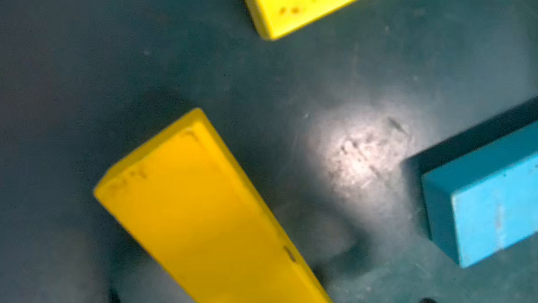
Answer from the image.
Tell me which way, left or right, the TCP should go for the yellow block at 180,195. Looks like left.
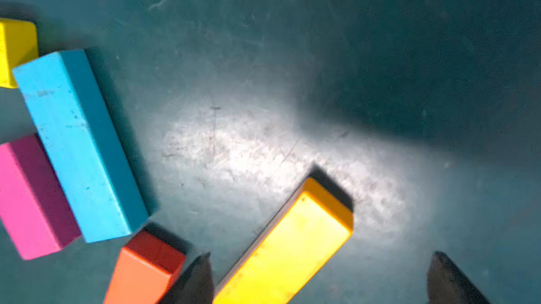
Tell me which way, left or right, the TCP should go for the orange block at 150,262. Looks like left.
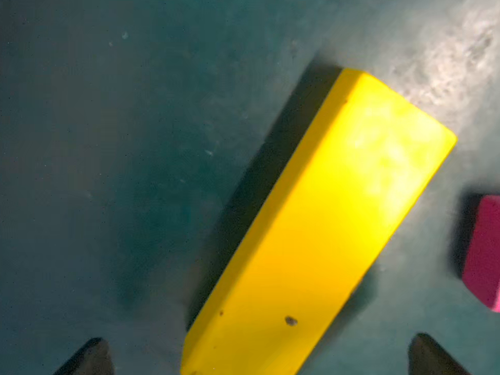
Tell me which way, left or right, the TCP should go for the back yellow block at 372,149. Looks like right.
